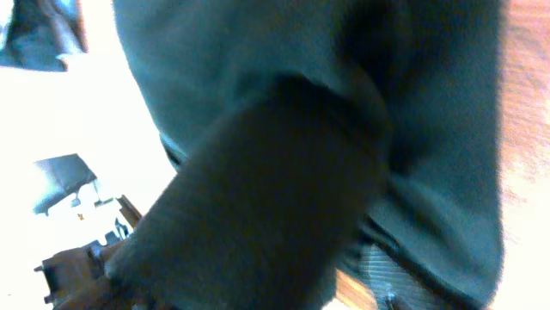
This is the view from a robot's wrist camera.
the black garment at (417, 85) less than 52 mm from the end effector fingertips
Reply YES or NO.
NO

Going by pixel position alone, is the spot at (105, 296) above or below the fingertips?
below

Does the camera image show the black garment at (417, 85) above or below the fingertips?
above

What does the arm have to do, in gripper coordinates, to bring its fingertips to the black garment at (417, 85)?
51 mm right; 52 mm up; 27 mm forward

